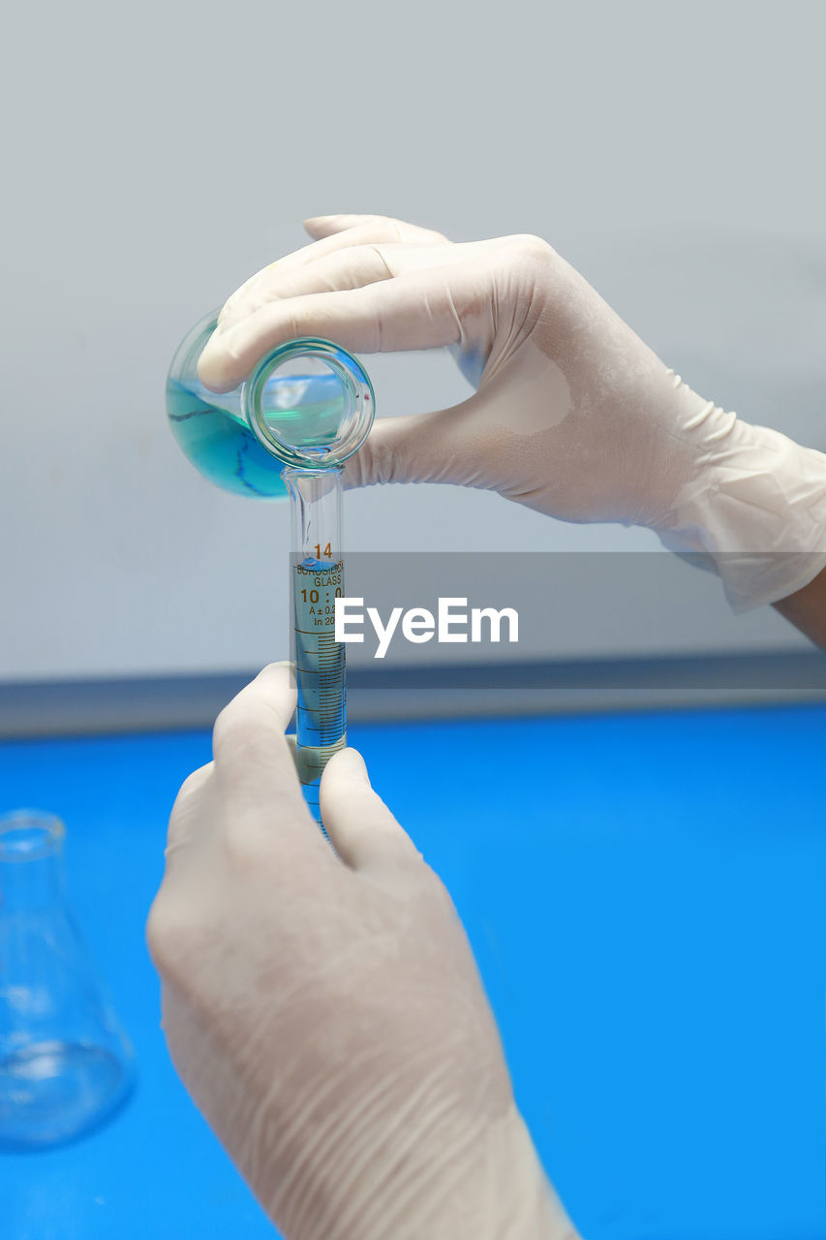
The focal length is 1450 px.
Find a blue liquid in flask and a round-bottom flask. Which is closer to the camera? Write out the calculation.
Blue liquid in flask: at (234, 437), depth ≈ 46.2 cm
Round-bottom flask: at (268, 413), depth ≈ 41.3 cm
Comparison: 41.3 < 46.2
Closer to the camera: round-bottom flask
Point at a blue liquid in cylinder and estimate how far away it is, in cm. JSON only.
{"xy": [318, 671], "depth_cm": 42.0}
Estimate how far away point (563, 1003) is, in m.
0.514
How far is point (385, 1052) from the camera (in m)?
0.342
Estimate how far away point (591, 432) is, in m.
0.538
